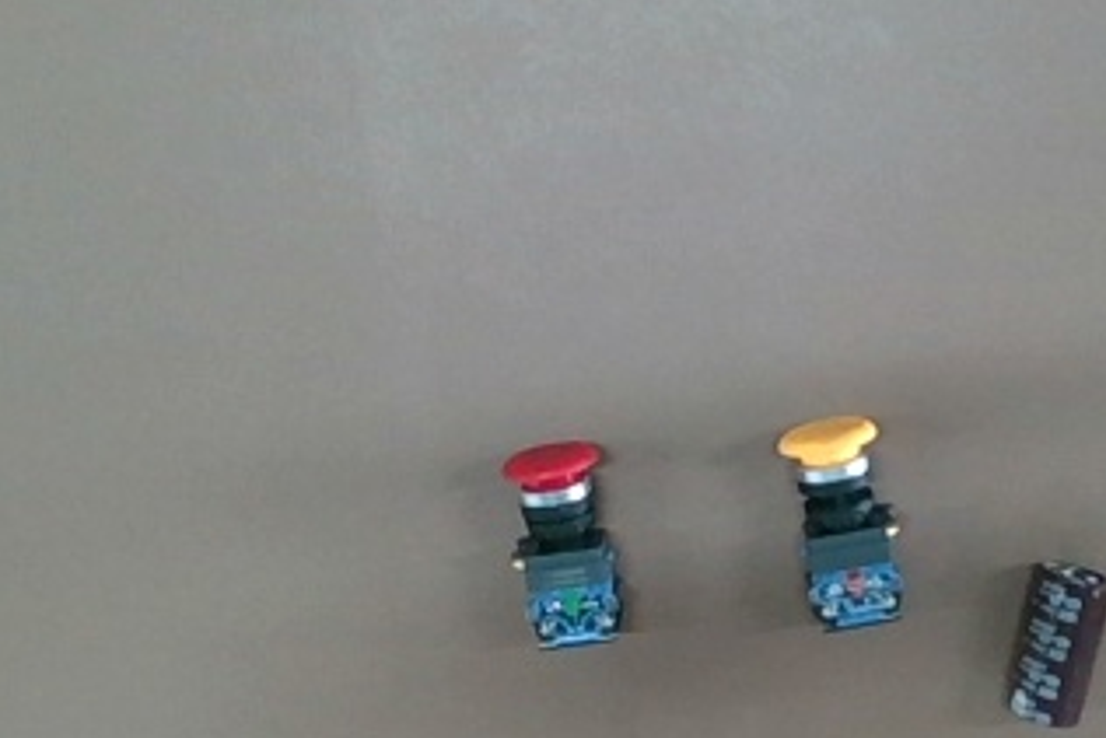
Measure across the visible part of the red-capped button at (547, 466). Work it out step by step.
True size ≈ 3.6 cm
Endpoints: (505, 466), (593, 466)
Apparent size = 593 − 505 = 88 px
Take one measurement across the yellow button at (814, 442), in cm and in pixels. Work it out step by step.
True size ≈ 3.6 cm
Endpoints: (778, 442), (869, 442)
Apparent size = 869 − 778 = 91 px
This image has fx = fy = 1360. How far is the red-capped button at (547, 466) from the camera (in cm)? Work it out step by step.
Distance from the camera = focal length × true size / apparent size = 1360 × 3.6 / 88 = 55.6 cm
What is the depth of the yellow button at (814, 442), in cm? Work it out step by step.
Distance from the camera = focal length × true size / apparent size = 1360 × 3.6 / 91 = 53.8 cm
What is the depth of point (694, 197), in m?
0.535
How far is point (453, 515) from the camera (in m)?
0.561
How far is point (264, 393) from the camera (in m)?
0.555
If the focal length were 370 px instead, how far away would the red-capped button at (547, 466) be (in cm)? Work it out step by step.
Distance from the camera = focal length × true size / apparent size = 370 × 3.6 / 88 = 15.1 cm
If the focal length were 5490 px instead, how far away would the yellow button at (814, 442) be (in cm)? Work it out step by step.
Distance from the camera = focal length × true size / apparent size = 5490 × 3.6 / 91 = 217.2 cm
